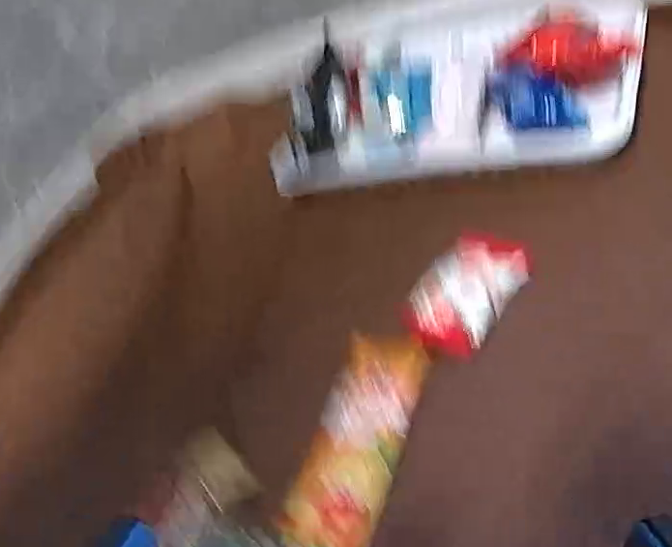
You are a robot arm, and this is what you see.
[INFO] the spot at pixel 303,425 z distance from camera: 318 millimetres
[INFO] depth to the spot at pixel 51,366: 518 millimetres
[INFO] distance from camera to the spot at pixel 192,208: 575 millimetres
[INFO] lens-to-spot at pixel 319,82 distance: 485 millimetres
[INFO] the spot at pixel 341,340 depth from viewpoint: 351 millimetres
